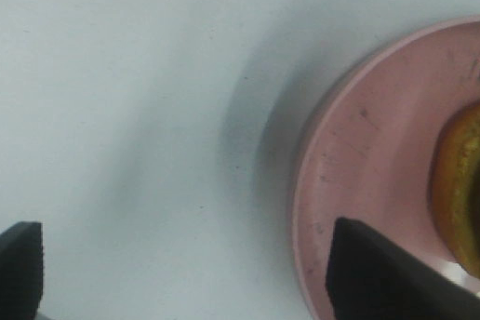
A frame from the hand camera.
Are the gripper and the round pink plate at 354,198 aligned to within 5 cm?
Nope
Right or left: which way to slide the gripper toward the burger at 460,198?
right
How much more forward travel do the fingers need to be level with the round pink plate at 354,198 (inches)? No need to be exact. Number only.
5
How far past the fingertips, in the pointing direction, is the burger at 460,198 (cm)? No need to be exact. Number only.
11
